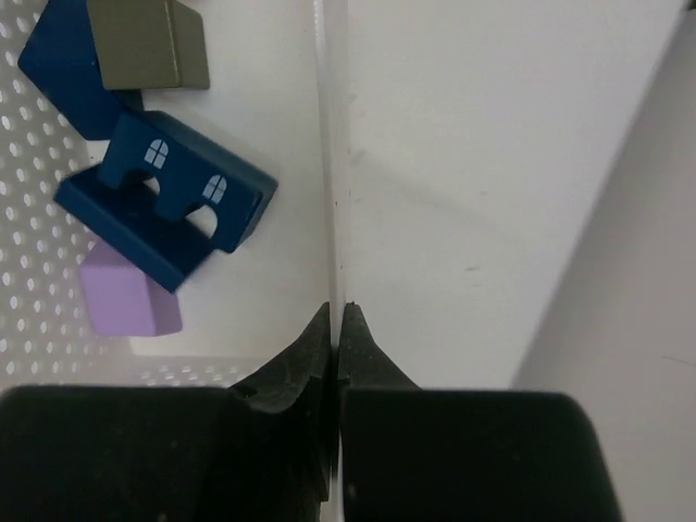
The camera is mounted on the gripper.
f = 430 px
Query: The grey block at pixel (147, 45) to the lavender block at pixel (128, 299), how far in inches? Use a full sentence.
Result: The distance from the grey block at pixel (147, 45) to the lavender block at pixel (128, 299) is 5 inches.
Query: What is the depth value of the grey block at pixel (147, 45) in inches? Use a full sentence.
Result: Along the camera's viewing axis, the grey block at pixel (147, 45) is 7 inches out.
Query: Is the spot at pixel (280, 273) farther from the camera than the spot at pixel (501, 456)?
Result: Yep
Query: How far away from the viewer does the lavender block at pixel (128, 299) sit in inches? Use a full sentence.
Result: The lavender block at pixel (128, 299) lies at roughly 9 inches from the camera.
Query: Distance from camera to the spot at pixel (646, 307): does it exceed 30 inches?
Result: Nope
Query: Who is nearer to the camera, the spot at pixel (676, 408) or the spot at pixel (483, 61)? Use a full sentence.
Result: Of the spot at pixel (676, 408) and the spot at pixel (483, 61), the lower depth value goes to the spot at pixel (483, 61).
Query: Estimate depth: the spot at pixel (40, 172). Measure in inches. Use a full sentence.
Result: The image puts the spot at pixel (40, 172) at a depth of 8 inches.
